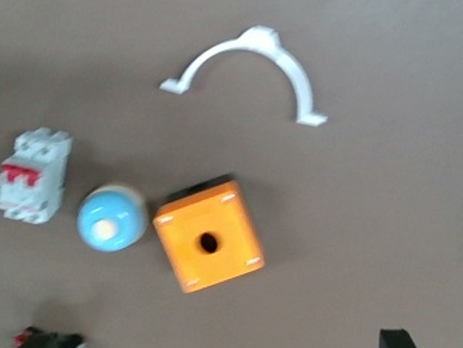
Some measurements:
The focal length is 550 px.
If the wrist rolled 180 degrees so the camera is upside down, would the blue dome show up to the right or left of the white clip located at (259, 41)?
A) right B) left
A

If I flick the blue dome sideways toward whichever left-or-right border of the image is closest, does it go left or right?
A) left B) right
A

